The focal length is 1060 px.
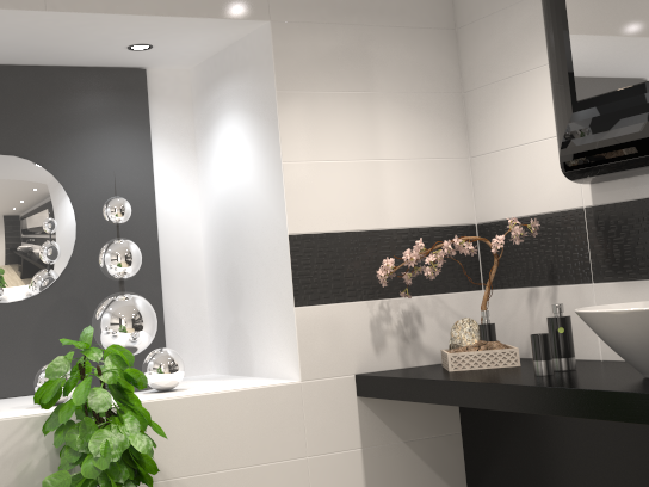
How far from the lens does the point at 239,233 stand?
175 inches

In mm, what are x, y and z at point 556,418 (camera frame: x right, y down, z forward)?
(826, 621, 3881)

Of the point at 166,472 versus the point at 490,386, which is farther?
the point at 166,472

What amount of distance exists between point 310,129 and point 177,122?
0.89 metres

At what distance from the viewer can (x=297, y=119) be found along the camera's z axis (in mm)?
4126

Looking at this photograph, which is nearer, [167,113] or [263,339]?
[263,339]

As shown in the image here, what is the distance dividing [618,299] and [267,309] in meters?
1.34

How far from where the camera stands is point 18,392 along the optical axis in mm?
4326

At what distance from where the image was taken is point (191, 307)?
4755mm

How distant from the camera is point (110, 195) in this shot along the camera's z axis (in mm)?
4580

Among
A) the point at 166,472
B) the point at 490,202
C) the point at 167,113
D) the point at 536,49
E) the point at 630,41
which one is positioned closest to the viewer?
the point at 630,41

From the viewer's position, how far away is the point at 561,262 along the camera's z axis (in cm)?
407

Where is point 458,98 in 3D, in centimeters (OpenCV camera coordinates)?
(57, -62, 452)

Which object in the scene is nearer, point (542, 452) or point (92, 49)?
point (542, 452)

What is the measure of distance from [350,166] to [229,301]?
83cm

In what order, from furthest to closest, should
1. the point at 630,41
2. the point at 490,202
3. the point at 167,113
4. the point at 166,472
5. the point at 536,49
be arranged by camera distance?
the point at 167,113 > the point at 490,202 > the point at 536,49 > the point at 166,472 > the point at 630,41

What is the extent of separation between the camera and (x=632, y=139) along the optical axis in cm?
343

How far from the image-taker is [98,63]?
4551mm

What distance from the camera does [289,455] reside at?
3995 millimetres

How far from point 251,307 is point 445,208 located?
907mm

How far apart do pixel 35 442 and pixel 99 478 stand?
0.37m

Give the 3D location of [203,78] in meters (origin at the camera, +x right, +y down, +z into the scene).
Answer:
(-0.54, -0.74, 4.70)

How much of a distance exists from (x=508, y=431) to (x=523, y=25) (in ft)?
5.15
